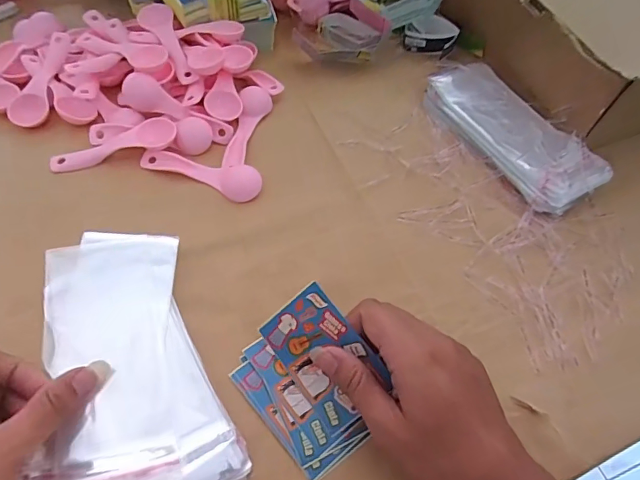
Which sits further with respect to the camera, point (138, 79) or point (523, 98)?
point (523, 98)

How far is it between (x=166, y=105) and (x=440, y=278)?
0.302 m

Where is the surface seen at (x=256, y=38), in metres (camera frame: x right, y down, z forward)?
(-0.074, -0.233, 0.528)

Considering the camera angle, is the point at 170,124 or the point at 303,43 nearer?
the point at 170,124

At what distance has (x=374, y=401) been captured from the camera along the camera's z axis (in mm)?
281

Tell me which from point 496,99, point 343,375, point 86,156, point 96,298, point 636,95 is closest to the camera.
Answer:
point 343,375

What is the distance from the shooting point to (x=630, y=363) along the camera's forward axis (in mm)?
351

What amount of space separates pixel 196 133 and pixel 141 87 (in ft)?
0.227

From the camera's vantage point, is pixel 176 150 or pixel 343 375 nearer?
pixel 343 375

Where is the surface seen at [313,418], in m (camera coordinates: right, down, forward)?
(-0.004, 0.123, 0.314)

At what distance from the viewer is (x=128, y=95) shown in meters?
0.438

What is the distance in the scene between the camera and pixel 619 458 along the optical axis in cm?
121.5

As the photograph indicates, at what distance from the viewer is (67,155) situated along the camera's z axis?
0.413 m

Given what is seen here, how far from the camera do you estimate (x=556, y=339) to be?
14.17 inches

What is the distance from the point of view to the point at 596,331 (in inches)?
14.35

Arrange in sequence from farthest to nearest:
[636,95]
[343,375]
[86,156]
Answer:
[636,95]
[86,156]
[343,375]

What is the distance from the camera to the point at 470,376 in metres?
0.280

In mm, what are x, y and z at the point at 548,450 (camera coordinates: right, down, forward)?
(159, 146, 318)

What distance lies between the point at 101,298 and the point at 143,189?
0.114 m

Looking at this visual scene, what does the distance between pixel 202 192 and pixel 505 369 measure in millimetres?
289

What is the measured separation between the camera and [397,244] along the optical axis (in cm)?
39.8

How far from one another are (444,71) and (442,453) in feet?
1.334

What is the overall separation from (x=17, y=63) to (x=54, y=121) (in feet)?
0.295
